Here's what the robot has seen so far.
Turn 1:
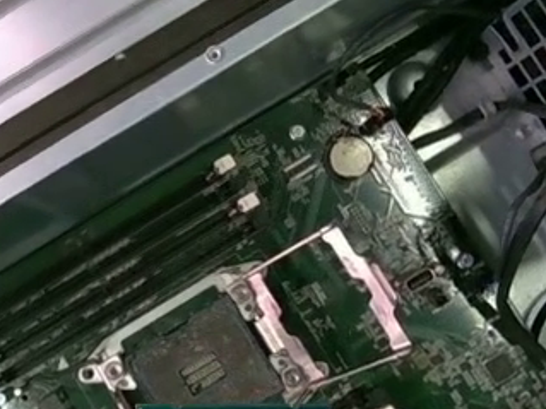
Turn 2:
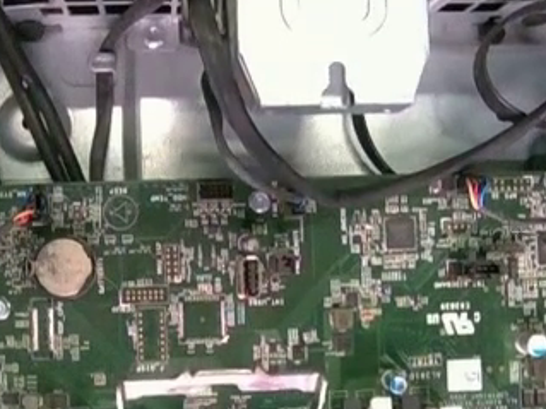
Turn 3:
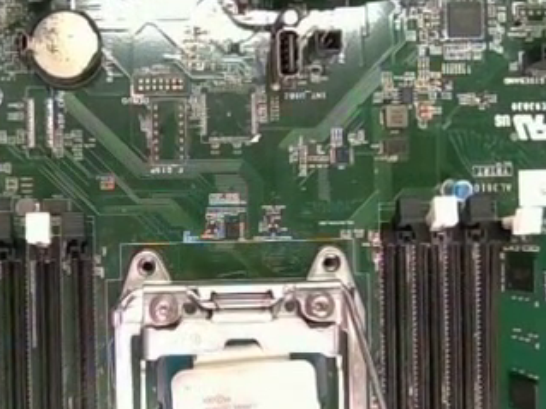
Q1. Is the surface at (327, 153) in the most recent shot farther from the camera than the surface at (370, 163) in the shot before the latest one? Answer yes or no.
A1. no

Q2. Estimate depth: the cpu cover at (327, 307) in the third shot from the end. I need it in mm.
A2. 328

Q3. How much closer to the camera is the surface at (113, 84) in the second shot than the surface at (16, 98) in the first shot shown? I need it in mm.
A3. 85

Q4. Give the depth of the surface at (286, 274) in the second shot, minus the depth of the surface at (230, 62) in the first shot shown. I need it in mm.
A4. 66

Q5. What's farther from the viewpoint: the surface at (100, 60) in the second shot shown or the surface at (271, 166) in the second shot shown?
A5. surface at (100, 60) in the second shot shown

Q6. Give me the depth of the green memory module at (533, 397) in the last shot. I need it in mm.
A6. 196

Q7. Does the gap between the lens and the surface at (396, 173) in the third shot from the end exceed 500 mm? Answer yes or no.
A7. no

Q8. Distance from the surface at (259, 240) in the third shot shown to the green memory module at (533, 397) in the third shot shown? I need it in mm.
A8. 88

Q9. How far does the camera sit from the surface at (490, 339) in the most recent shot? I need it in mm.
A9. 211

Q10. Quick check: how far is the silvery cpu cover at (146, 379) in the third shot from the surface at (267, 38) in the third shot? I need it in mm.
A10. 109

